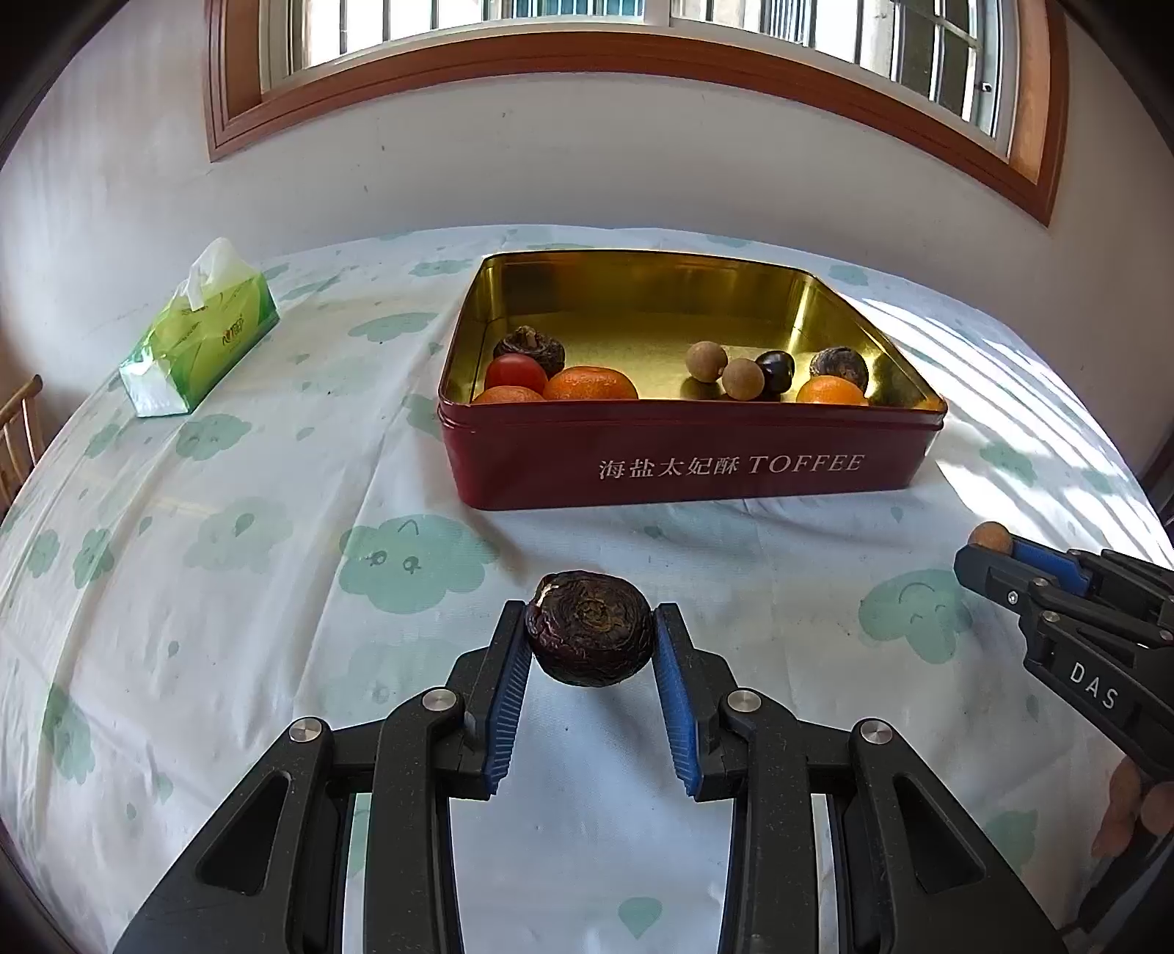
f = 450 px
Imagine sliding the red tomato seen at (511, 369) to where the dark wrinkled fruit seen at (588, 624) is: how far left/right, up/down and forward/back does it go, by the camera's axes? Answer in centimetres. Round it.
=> 4cm right; 9cm down; 10cm back
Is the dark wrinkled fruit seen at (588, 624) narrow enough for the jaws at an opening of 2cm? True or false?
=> False
